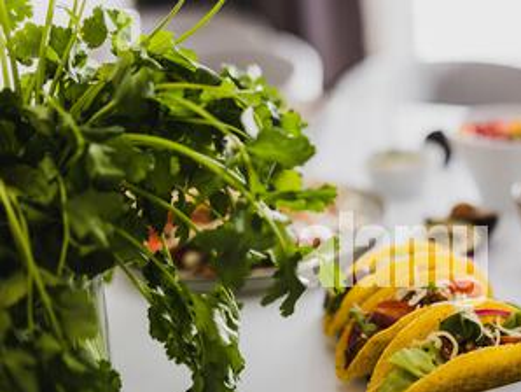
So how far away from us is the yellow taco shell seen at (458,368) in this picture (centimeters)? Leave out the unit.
84.0
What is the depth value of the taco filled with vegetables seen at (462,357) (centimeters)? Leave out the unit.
84.0
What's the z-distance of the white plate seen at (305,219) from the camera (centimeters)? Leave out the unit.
119.5
